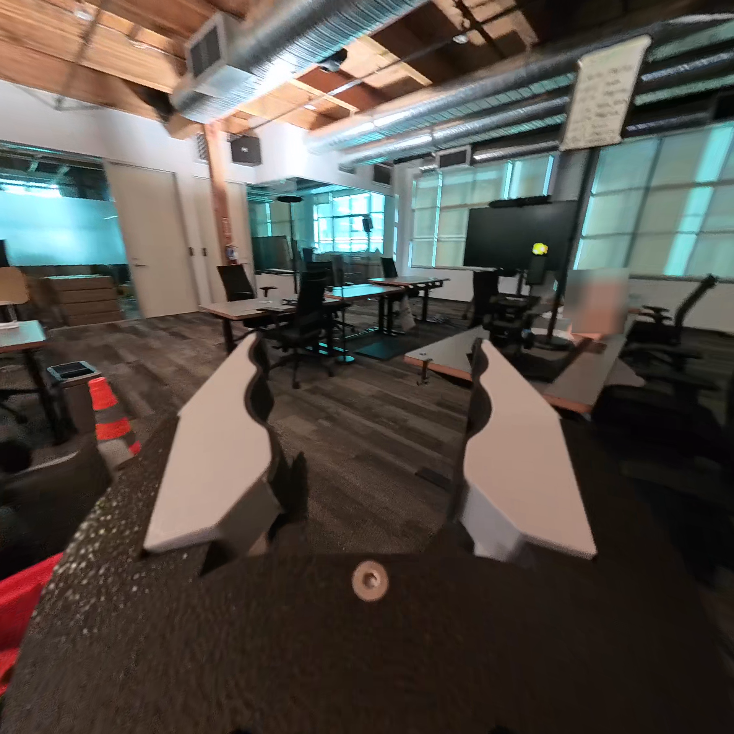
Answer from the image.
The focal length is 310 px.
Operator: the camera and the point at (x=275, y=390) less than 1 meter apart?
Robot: no
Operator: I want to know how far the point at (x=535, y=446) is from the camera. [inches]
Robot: 3.1 inches
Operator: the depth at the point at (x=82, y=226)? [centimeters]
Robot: 465.0 centimeters
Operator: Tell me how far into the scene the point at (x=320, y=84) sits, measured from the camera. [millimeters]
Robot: 4086 millimeters
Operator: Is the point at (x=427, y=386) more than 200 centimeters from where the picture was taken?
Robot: yes
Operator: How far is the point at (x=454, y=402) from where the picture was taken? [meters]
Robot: 2.516 meters
